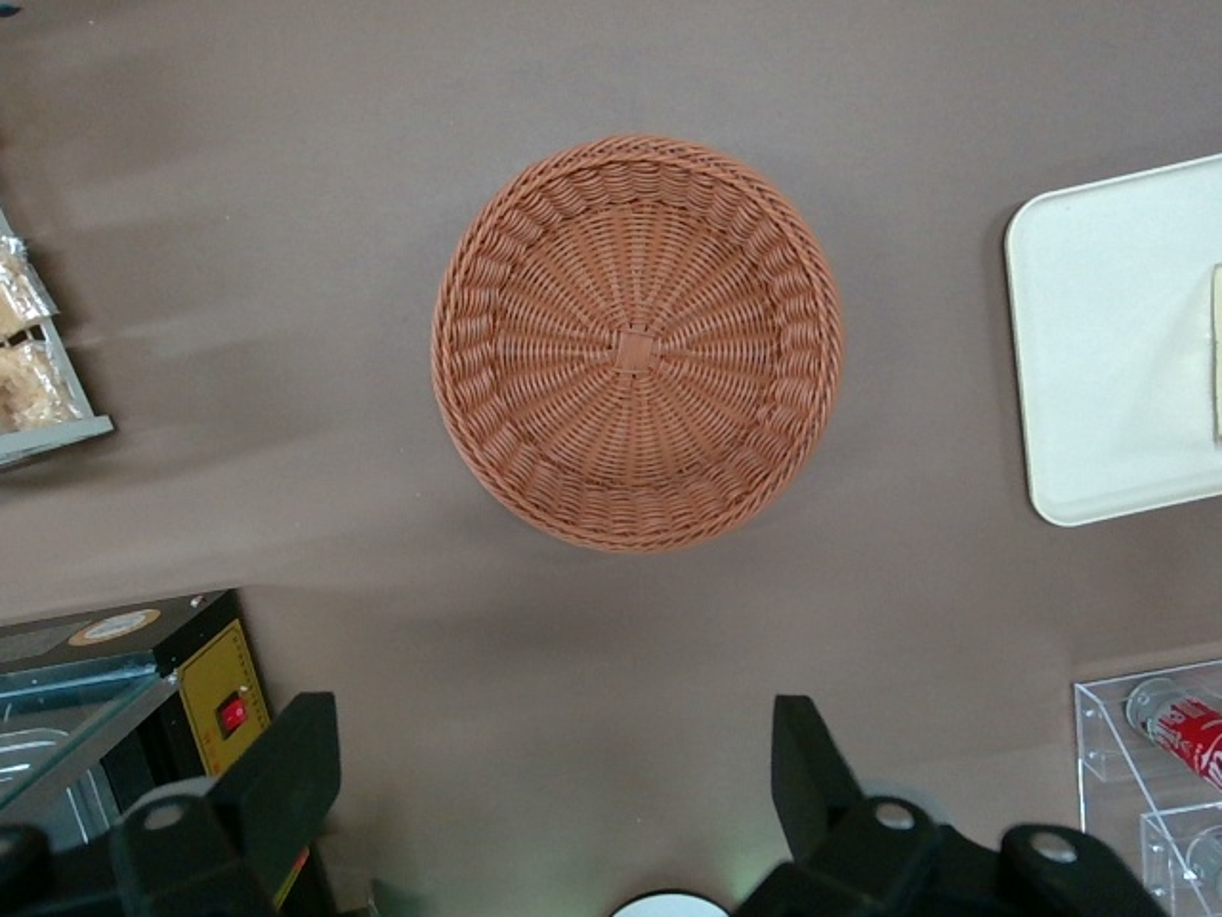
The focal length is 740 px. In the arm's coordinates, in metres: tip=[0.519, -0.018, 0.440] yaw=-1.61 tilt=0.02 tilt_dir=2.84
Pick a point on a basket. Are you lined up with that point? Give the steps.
Basket: pixel (638, 319)
Where the gripper would land: (600, 435)
Gap right in the picture ≈ 0.032 m
Gap up in the picture ≈ 0.089 m
Picture right, in the arm's axes = (cos(yaw), sin(yaw)) = (cos(-1.61), sin(-1.61)) = (-0.039, -0.999)
Picture up, in the arm's axes = (-sin(yaw), cos(yaw)) = (0.999, -0.039)
Move = gap right × picture right + gap up × picture up = 0.032 × (-0.039, -0.999) + 0.089 × (0.999, -0.039) = (0.088, -0.035) m
Goal = tip + move = (0.519, -0.018) + (0.088, -0.035) = (0.607, -0.053) m
Distance to move = √(0.088² + (-0.035)²) = 0.095 m
Lined up (within 0.02 m)? 0.095 ≥ 0.02, so no
